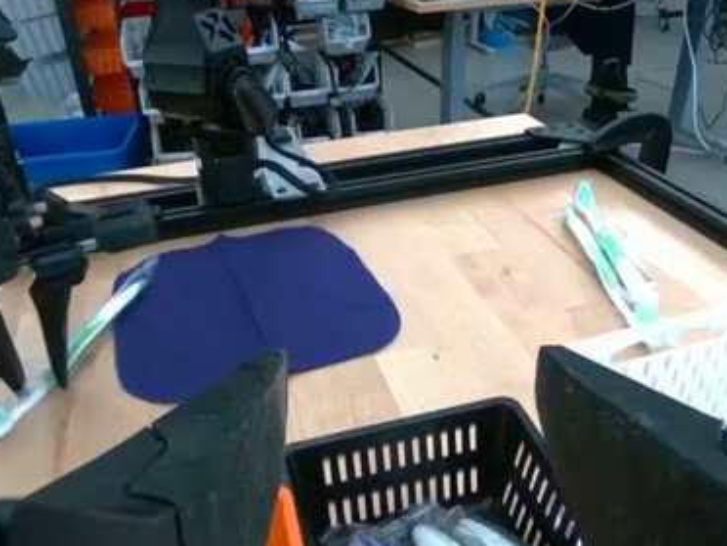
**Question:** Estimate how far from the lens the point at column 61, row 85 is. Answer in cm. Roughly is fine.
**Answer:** 238

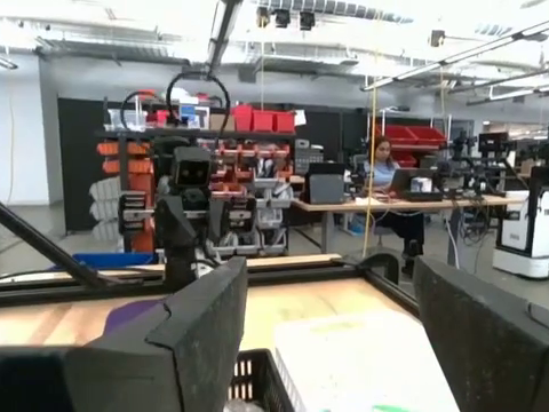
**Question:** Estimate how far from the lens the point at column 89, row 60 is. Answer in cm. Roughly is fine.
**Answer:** 512

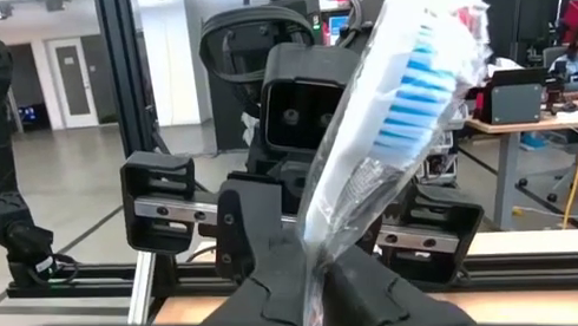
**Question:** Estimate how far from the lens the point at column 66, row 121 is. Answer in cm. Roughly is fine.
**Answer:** 508

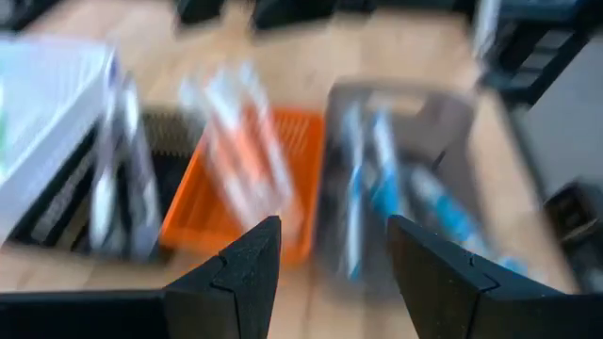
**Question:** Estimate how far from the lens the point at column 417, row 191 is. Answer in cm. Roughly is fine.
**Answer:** 28

